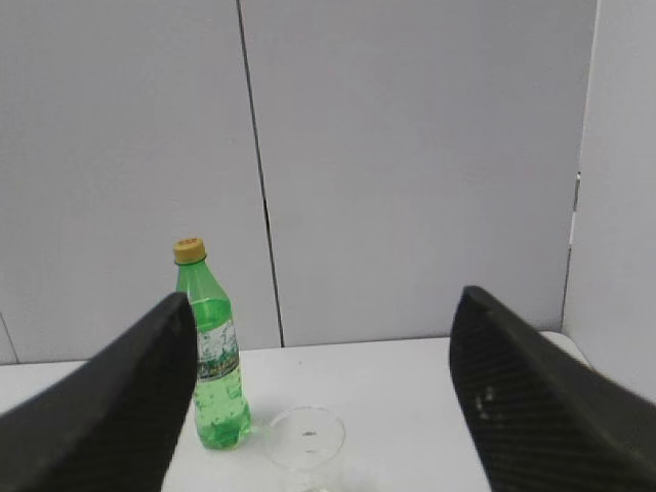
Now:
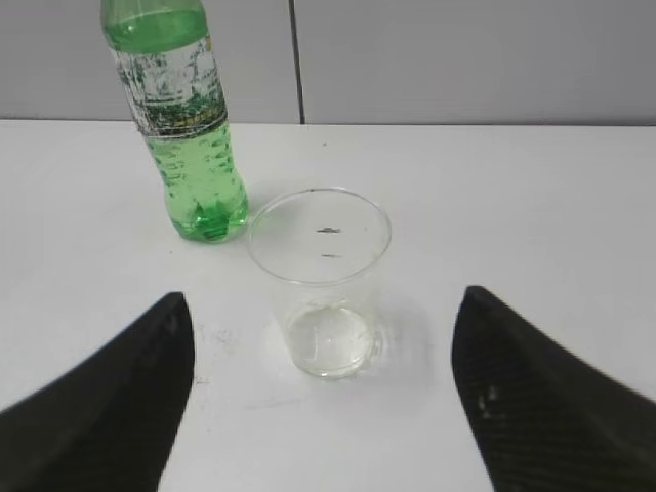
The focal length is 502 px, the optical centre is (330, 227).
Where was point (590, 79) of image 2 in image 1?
hidden
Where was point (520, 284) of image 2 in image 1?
[436, 459]
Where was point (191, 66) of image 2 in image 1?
[222, 336]
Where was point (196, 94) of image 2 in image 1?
[224, 352]
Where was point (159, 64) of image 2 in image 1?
[205, 338]
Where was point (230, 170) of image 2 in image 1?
[240, 395]
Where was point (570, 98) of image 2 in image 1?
hidden
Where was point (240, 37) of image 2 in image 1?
[240, 295]
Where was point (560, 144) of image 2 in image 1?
hidden
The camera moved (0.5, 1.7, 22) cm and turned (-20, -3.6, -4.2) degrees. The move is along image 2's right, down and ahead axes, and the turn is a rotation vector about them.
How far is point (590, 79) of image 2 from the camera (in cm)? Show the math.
Match in image 1: hidden, so can't triangulate
Depth: about 44.8 cm
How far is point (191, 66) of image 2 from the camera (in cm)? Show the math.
Match in image 1: (222, 336)
Lens distortion: small
Corrected for the turn = (222, 336) rotated by (20, 3.6, 4.2) degrees = (255, 152)
Parallax in y = 152 - 66 = 86 px
Pixels from centre = 152 - 227 = -75 px
Depth = (focal length * move down - pixels from centre * move ahead) / parallax = (502 * 1.7 - (-75) * 22) / 86 = (853.4 - (-1650)) / 86 = 2503.4 / 86 = 29.1 cm
